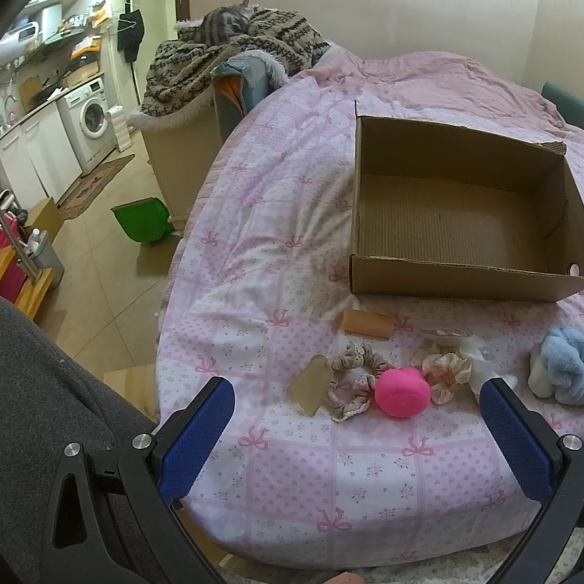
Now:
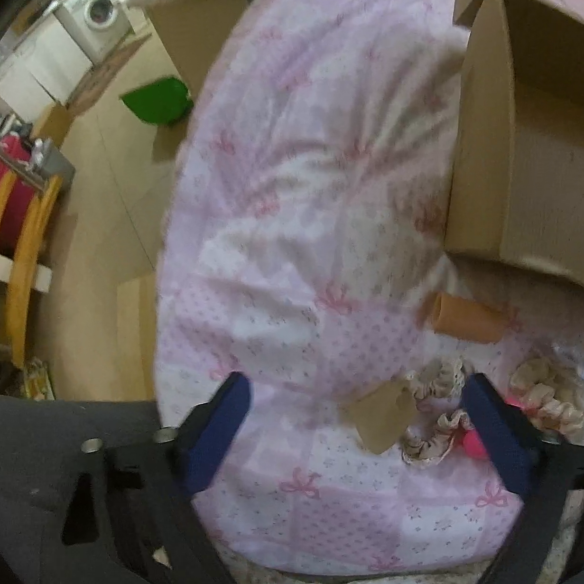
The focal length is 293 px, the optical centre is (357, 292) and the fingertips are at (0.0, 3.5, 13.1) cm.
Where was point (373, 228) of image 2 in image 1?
[300, 278]
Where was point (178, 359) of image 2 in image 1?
[174, 357]
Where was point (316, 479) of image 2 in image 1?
[266, 433]
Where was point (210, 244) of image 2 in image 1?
[199, 302]
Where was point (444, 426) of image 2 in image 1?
[357, 387]
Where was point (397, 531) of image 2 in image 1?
[333, 476]
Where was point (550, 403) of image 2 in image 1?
[438, 360]
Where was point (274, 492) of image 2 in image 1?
[233, 447]
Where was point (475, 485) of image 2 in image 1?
[396, 437]
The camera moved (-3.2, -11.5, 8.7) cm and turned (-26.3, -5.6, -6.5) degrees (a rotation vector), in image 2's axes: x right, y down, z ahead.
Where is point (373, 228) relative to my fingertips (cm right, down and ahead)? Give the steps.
Match in image 1: (300, 278)
Lens distortion: small
Without the rotation = (300, 278) rotated by (26.3, 5.6, 6.5) degrees = (334, 125)
Disparity in y = 125 - 228 = -103 px
Pixels from centre = 125 - 292 = -167 px
Depth = (focal length * move down - pixels from centre * move ahead) / disparity = (293 * (-11.5) - (-167) * 8.7) / (-103) = (-3369.5 - (-1452.9)) / (-103) = -1916.6 / (-103) = 18.6 cm
Right of the camera = (x - centre x) * depth / focal length = (373 - 357) * 18.6 / 293 = 1.0 cm
Down from the camera = (y - centre y) * depth / focal length = (228 - 292) * 18.6 / 293 = -4.1 cm
Offset = (right, down, depth) - fingertips = (1.0, -4.1, 18.6) - (0.0, 3.5, 13.1) = (1.0, -7.6, 5.5) cm
If I closed now, would that point be between the fingertips? no
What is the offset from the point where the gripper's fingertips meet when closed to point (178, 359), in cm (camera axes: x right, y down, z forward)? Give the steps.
Match in image 1: (174, 357)
Lens distortion: large, but it mostly cancels out here
Without the rotation = (174, 357) rotated by (26.3, 5.6, 6.5) degrees = (210, 201)
Disparity in y = 201 - 359 = -158 px
Pixels from centre = 201 - 292 = -91 px
Depth = (focal length * move down - pixels from centre * move ahead) / disparity = (293 * (-11.5) - (-91) * 8.7) / (-158) = (-3369.5 - (-791.7)) / (-158) = -2577.8 / (-158) = 16.3 cm
Right of the camera: about -11.8 cm
Down from the camera: about 4.4 cm
Offset = (right, down, depth) - fingertips = (-11.8, 4.4, 16.3) - (0.0, 3.5, 13.1) = (-11.8, 0.9, 3.2) cm
If I closed now, would that point be between the fingertips? no
